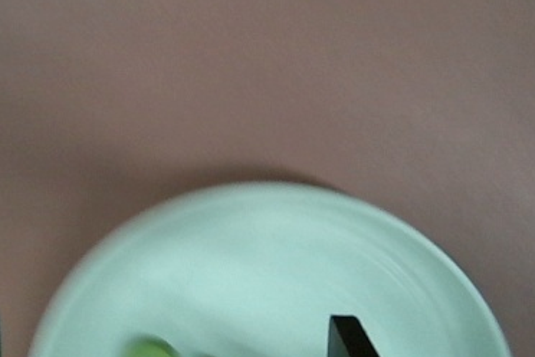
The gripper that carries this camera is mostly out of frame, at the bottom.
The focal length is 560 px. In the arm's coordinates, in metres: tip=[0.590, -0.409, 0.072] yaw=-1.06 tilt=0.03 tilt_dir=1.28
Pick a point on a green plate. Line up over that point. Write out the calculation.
Green plate: at (232, 275)
Going straight down, the gripper lands at: (179, 268)
Offset right in the picture ≈ 0.021 m
Offset up in the picture ≈ -0.003 m
Picture right, in the arm's axes = (cos(yaw), sin(yaw)) = (cos(-1.06), sin(-1.06)) = (0.489, -0.872)
Picture up, in the arm's axes = (-sin(yaw), cos(yaw)) = (0.872, 0.489)
Move = offset right × picture right + offset up × picture up = 0.021 × (0.489, -0.872) + (-0.003) × (0.872, 0.489) = (0.008, -0.020) m
Target = tip + move = (0.590, -0.409) + (0.008, -0.020) = (0.598, -0.429) m
Length of the move = √(0.008² + (-0.020)²) = 0.022 m
Lined up before the move (within 0.02 m)? 0.022 ≥ 0.02, so no
